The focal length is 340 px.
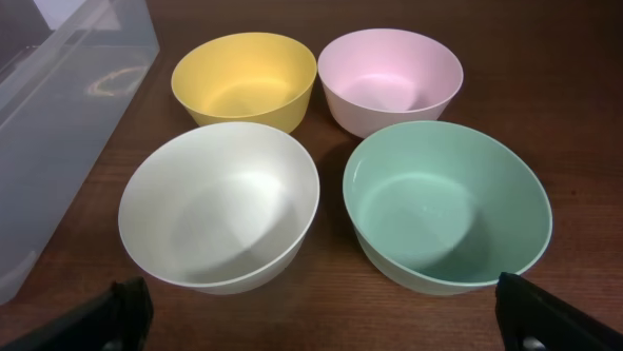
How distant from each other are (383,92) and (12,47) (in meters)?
0.404

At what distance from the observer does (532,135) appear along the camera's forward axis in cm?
29.3

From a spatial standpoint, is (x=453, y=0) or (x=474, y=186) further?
(x=453, y=0)

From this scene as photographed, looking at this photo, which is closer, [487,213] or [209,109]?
[487,213]

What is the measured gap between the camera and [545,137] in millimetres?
292

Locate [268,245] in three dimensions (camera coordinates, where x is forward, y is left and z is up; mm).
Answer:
(235, 29, -47)

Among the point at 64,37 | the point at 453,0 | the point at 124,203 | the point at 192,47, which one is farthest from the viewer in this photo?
the point at 453,0

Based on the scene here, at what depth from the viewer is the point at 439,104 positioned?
0.835 ft

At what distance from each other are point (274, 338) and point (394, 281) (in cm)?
8.1

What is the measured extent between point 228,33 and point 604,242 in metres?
0.419

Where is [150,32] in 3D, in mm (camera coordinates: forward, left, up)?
(345, 164, 146)

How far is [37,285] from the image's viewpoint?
0.223 m

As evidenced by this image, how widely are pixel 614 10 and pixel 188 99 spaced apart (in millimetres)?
537

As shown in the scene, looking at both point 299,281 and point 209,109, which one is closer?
point 299,281

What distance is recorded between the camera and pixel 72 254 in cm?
23.5

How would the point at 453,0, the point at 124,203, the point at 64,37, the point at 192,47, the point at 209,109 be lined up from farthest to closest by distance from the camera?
1. the point at 453,0
2. the point at 192,47
3. the point at 209,109
4. the point at 64,37
5. the point at 124,203

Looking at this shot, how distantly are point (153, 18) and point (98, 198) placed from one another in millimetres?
295

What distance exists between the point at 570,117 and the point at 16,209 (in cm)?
43.5

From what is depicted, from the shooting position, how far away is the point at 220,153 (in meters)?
0.253

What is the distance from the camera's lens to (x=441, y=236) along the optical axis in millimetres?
234

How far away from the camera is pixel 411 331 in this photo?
0.198 m

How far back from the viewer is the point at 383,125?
26.1 centimetres

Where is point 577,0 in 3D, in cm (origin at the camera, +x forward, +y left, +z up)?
(45.0, -36.0, 23.7)
